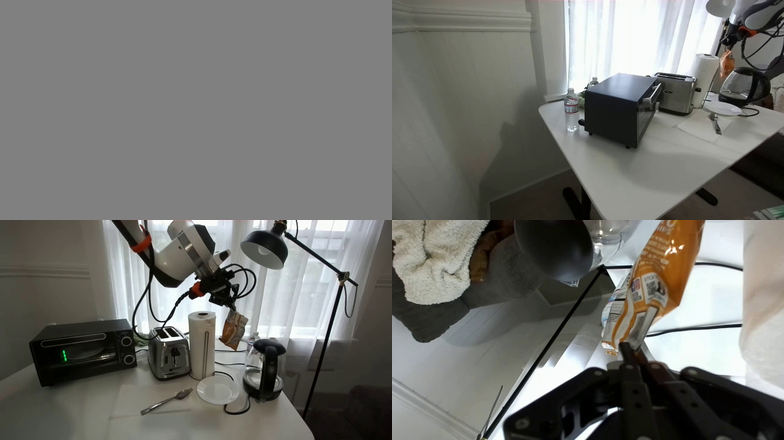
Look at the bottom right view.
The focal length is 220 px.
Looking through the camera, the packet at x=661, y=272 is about 15 cm away.
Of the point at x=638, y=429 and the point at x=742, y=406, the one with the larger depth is the point at x=742, y=406.
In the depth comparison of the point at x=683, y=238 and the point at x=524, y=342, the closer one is the point at x=683, y=238.
